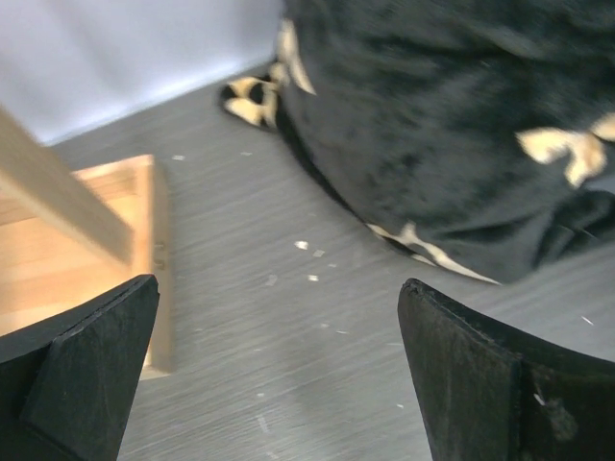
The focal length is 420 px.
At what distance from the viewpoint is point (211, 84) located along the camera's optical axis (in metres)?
0.565

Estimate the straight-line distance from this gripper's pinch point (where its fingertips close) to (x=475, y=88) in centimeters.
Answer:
17.8

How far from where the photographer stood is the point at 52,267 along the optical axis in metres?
0.463

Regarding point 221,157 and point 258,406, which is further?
point 221,157

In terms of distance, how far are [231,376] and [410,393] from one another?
0.540 feet

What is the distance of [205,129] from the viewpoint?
530 mm

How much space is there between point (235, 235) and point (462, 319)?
37.1cm

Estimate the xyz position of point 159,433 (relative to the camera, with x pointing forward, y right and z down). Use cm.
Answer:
(37.4, -13.8, 18.9)

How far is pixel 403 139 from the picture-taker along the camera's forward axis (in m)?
0.291

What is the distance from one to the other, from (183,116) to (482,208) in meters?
0.401

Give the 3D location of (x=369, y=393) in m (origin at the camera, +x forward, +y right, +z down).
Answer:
(0.370, 0.055, 0.145)

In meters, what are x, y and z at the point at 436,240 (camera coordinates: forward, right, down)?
(0.346, 0.105, 0.008)

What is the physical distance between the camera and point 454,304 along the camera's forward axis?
0.117 m

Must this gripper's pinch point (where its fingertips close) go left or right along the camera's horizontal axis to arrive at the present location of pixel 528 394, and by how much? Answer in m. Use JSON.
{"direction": "right", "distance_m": 0.050}

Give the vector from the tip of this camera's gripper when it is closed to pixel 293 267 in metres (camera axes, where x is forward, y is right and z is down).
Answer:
(0.282, -0.003, 0.018)

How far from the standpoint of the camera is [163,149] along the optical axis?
52.6 cm

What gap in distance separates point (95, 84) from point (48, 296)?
28.4 centimetres

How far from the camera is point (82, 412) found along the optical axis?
9.2 cm

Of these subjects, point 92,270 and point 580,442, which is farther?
point 92,270

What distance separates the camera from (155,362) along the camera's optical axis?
37.4 cm

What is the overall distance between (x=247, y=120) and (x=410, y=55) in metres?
0.308

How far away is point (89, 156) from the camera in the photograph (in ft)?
1.770

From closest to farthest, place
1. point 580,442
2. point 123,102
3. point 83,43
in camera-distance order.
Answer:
1. point 580,442
2. point 83,43
3. point 123,102

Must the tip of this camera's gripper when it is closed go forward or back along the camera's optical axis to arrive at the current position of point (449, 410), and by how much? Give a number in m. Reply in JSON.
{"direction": "back", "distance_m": 0.042}

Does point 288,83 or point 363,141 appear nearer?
point 363,141

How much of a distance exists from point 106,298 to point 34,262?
0.442 meters

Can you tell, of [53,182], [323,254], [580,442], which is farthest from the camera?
[323,254]
